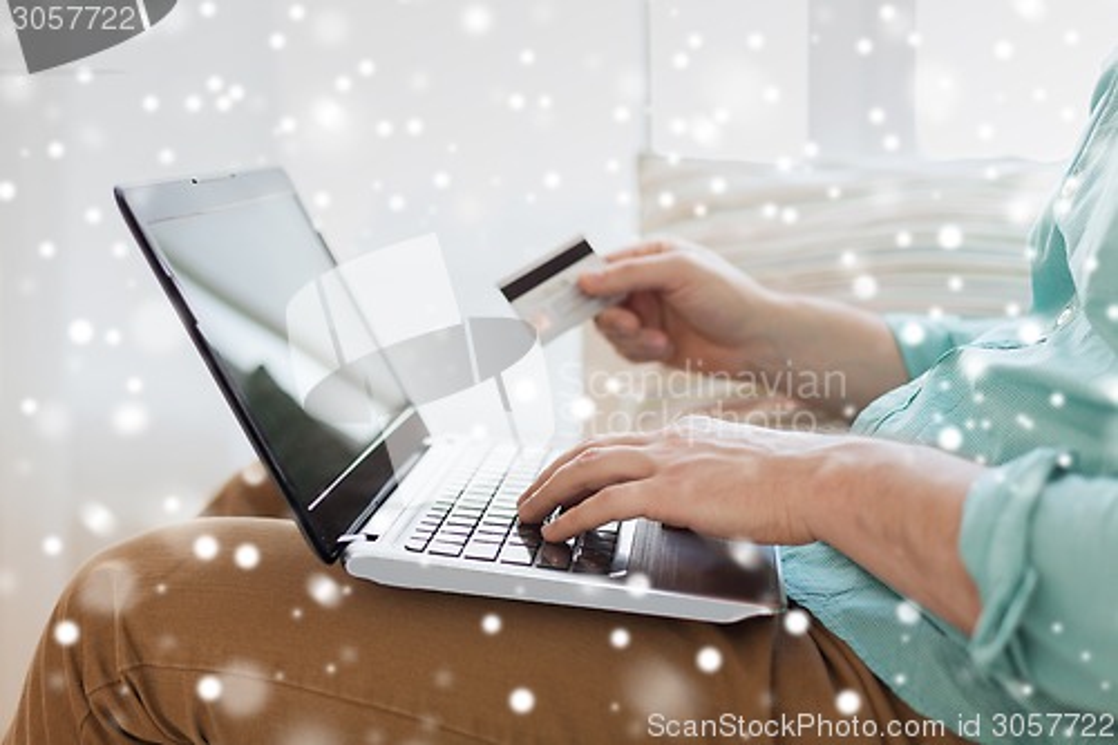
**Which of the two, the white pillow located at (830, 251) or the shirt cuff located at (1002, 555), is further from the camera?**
The white pillow

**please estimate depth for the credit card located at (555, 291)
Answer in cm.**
Approx. 118.0 centimeters

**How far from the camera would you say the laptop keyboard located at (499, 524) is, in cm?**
Approx. 95.2 centimeters

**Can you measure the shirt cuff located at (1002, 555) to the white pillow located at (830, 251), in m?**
Approx. 0.652 meters

